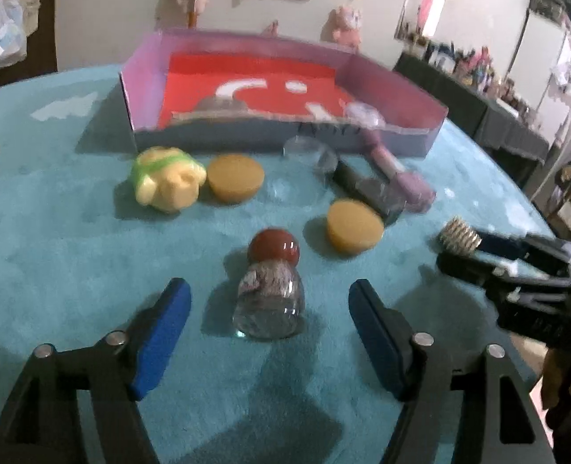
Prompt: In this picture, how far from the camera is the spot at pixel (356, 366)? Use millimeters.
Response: The z-distance from the camera to the spot at pixel (356, 366) is 121 mm.

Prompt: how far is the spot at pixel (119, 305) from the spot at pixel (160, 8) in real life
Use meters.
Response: As the crow flies, the spot at pixel (160, 8) to the spot at pixel (119, 305) is 1.282 m.

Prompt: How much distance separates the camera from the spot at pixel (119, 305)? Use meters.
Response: The camera sees the spot at pixel (119, 305) at a depth of 0.112 m.

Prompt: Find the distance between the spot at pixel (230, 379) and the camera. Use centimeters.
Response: Relative to the camera, the spot at pixel (230, 379) sits at a depth of 10.5 cm.

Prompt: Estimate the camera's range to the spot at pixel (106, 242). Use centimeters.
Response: In this image, the depth of the spot at pixel (106, 242) is roughly 13.2 cm.

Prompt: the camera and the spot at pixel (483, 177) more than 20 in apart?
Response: no

